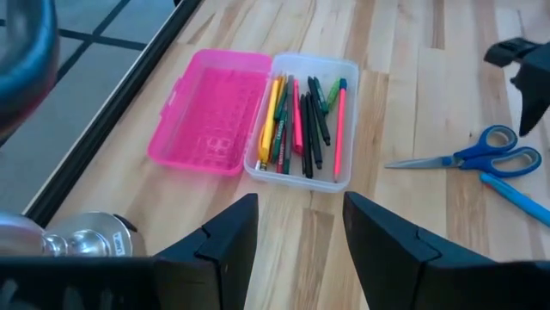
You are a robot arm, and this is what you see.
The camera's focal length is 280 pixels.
Query: The surface at x=175, y=190 to the surface at x=183, y=231, how far?
Result: 2.3 inches
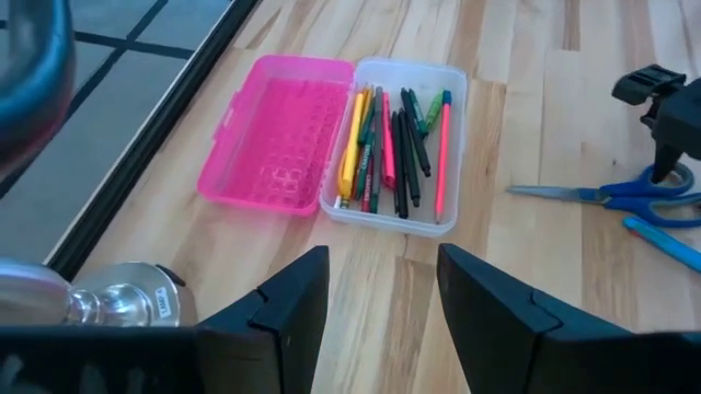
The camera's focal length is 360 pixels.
Query: The surface at x=191, y=15 to the surface at x=202, y=288, how far?
Result: 83.8 inches
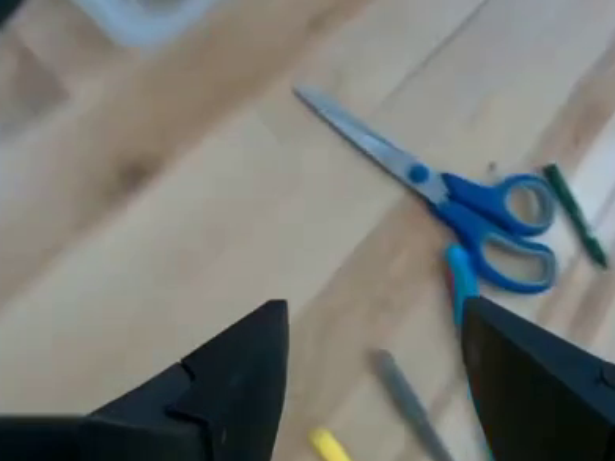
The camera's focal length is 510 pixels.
Query: The surface at x=431, y=386 to the surface at x=515, y=353, how far?
Result: 8.0 inches
